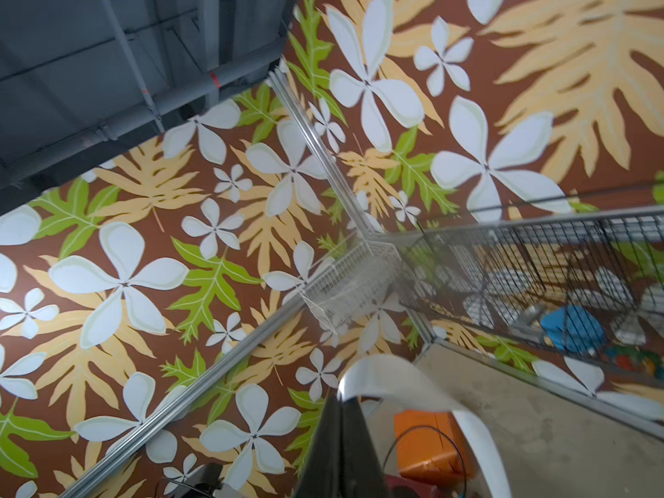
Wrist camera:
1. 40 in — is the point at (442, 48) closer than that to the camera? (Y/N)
Y
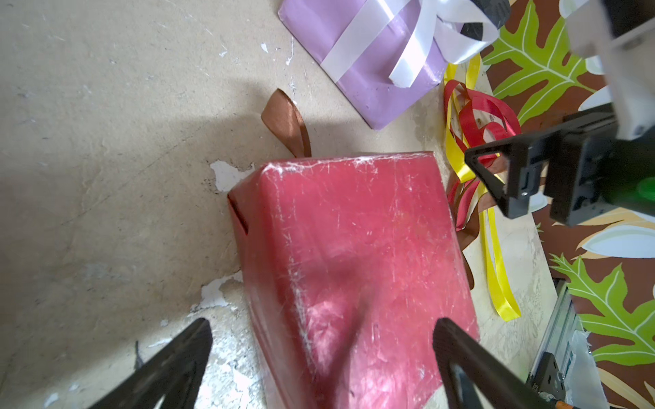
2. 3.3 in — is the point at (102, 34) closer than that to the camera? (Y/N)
N
